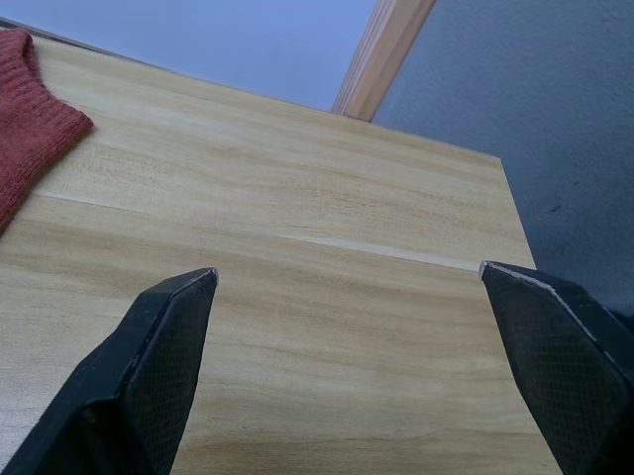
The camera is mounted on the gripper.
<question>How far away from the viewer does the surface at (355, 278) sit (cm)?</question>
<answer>About 19 centimetres.</answer>
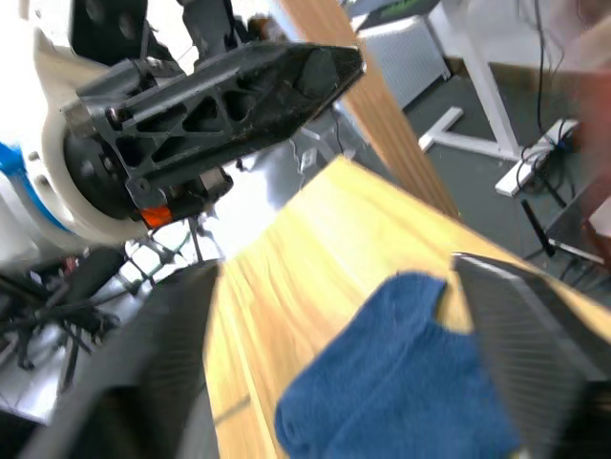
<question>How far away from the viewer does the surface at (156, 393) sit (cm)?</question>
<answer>About 7 centimetres.</answer>
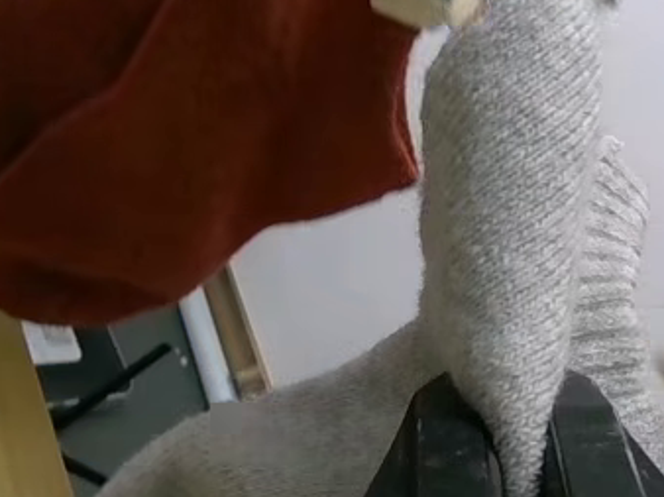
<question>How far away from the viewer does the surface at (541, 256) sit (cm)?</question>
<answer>About 7 centimetres.</answer>
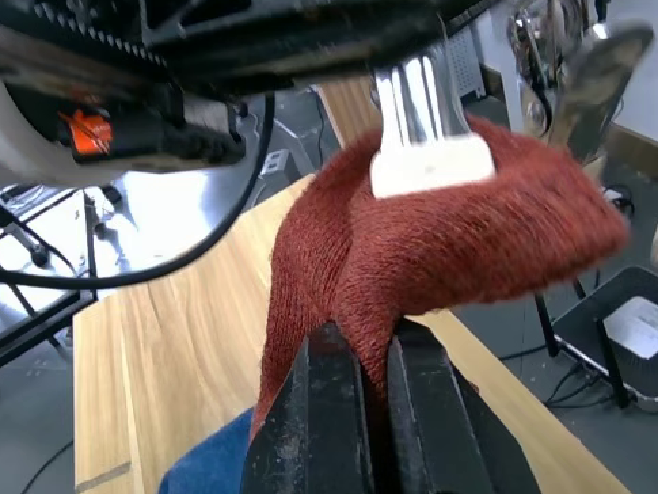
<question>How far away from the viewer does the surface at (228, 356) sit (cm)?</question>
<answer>About 44 centimetres.</answer>
